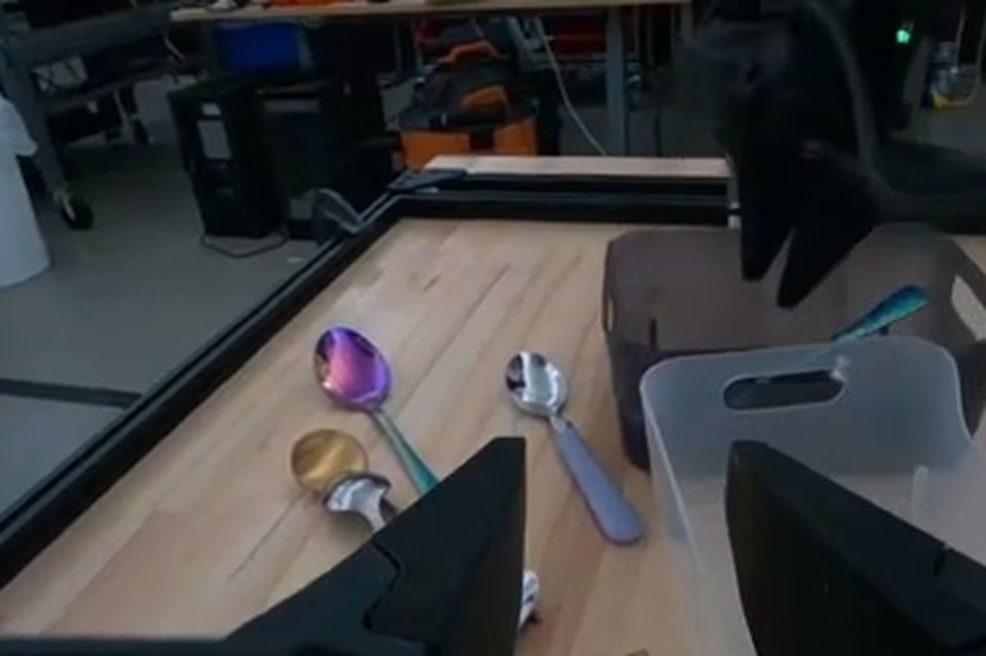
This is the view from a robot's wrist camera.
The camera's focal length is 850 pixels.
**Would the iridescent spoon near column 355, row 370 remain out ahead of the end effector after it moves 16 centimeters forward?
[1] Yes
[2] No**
[1] Yes

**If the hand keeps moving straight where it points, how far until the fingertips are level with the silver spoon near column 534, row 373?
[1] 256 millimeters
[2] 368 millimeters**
[2] 368 millimeters

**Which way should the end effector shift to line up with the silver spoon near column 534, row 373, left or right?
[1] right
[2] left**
[2] left

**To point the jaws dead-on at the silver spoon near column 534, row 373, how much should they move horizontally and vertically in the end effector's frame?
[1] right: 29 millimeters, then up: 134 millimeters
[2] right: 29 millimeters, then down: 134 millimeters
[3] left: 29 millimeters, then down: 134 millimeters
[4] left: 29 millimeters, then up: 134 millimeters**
[3] left: 29 millimeters, then down: 134 millimeters

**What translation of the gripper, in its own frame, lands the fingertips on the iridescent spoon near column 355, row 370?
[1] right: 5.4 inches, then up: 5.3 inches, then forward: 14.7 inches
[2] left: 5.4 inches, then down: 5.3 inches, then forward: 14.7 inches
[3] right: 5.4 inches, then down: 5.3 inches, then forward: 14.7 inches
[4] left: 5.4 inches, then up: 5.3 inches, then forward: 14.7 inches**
[2] left: 5.4 inches, then down: 5.3 inches, then forward: 14.7 inches

